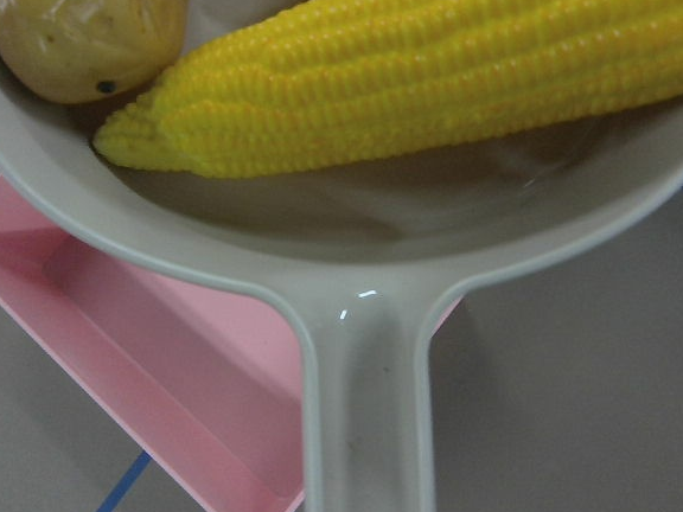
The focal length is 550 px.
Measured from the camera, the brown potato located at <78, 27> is 0.126 meters away.
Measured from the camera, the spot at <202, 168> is 0.135 meters away.
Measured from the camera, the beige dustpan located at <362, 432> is 0.112 meters away.
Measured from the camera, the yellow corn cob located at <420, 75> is 0.112 meters away.
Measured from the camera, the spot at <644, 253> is 0.442 meters away.
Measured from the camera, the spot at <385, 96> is 0.115 meters away.
